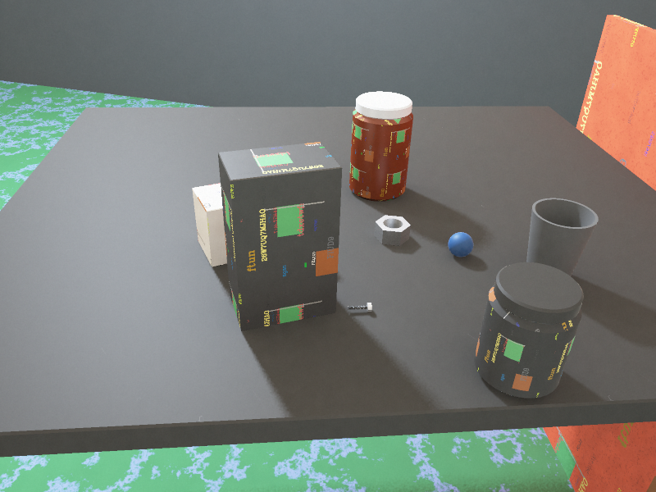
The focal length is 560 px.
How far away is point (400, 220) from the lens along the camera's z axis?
712 mm

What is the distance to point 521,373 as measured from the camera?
47.3cm

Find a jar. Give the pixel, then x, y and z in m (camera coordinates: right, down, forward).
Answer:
[380,145], at (0.070, -0.133, 0.747)

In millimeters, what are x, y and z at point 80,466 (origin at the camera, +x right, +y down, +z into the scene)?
(-566, 504, 1288)

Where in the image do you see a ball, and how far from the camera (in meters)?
(460, 244), 0.664 meters

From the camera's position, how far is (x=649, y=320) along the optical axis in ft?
1.935

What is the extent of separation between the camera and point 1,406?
47.1cm

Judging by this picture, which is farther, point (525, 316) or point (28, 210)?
point (28, 210)

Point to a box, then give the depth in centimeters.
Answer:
(281, 232), 51.2 centimeters

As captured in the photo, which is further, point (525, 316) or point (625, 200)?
point (625, 200)

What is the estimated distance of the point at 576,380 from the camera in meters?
0.513

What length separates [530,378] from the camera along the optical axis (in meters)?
0.474

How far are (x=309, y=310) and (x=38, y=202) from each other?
0.443m

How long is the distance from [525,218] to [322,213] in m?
0.372

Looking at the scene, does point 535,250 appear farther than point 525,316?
Yes

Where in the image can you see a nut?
(392,230)

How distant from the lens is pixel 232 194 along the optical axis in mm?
476

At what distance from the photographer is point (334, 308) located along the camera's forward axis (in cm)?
58.2

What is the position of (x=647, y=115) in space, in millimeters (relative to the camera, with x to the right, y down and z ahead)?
(561, -230, 988)

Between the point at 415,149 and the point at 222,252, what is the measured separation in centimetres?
45.0

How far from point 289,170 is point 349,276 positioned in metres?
0.193
